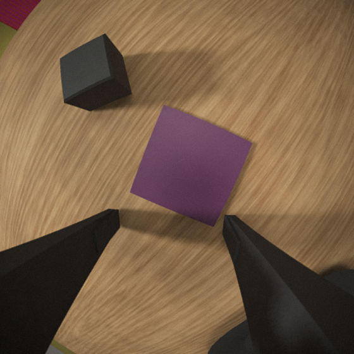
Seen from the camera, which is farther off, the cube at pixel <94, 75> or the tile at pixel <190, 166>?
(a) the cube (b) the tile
(b)
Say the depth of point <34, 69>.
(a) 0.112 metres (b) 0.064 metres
(a)
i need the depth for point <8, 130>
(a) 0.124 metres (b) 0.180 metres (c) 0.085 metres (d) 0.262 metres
(a)
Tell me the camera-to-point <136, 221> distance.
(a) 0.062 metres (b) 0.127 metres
(b)
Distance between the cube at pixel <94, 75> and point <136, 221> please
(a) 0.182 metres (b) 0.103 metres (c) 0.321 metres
(b)
